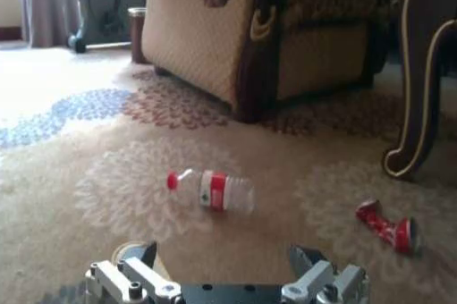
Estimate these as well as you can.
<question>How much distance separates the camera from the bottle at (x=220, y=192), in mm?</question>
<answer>662mm</answer>
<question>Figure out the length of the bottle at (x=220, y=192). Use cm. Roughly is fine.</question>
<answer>21cm</answer>
